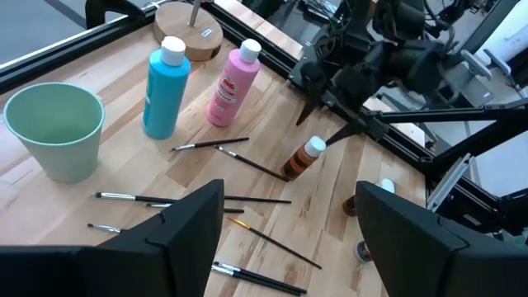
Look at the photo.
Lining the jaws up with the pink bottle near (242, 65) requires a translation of 4.4 cm to the left and 3.9 cm up.
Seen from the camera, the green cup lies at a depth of 30.3 cm.
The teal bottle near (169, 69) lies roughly 27.4 cm from the fingertips.
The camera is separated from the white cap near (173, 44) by 31.3 cm.
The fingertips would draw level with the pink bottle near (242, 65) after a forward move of 30.8 cm.
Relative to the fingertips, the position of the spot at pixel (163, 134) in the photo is higher.
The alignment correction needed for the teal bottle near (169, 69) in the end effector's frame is 12.8 cm to the left and 3.7 cm up.
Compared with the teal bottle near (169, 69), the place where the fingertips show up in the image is lower.
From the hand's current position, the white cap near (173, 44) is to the left.
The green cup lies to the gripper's left.
